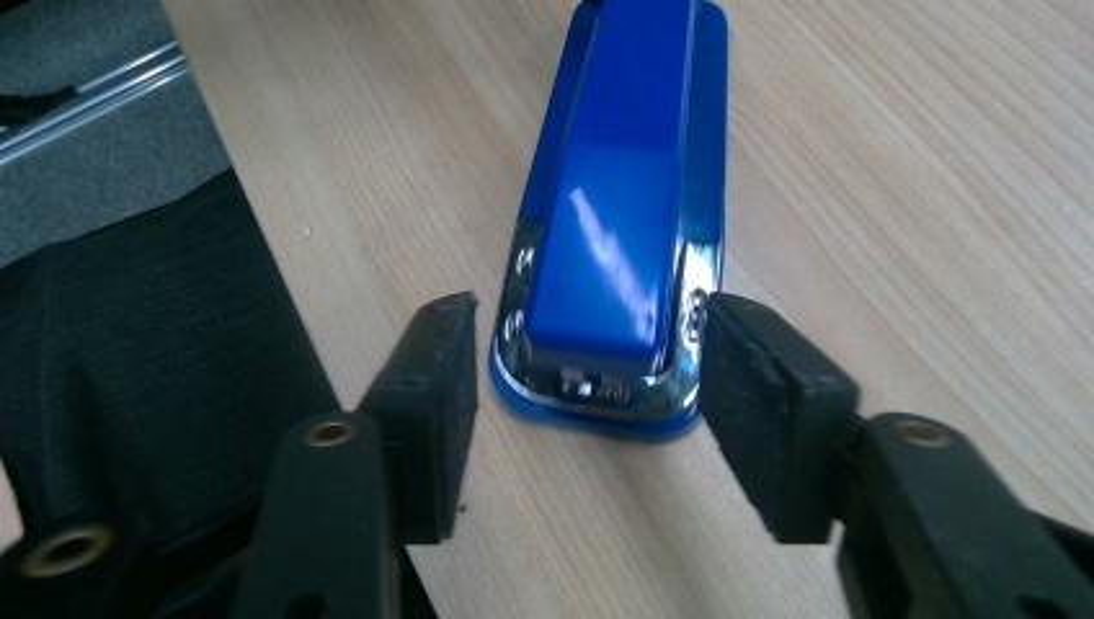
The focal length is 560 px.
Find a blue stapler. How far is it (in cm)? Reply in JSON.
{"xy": [612, 269], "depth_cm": 12.7}
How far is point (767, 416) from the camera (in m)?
0.078
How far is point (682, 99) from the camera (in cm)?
14.0
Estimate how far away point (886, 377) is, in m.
0.144
